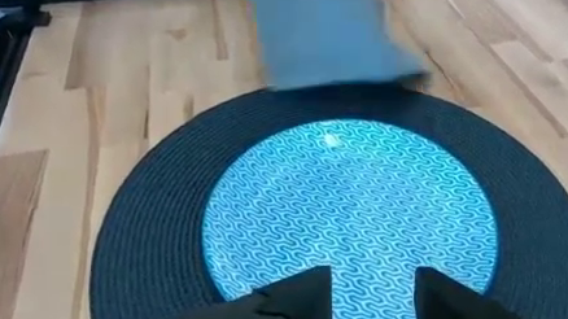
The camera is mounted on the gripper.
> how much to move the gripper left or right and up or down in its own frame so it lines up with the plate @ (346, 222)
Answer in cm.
Left: 0.3 cm and down: 6.2 cm
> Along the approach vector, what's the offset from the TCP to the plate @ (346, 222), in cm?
19.9 cm
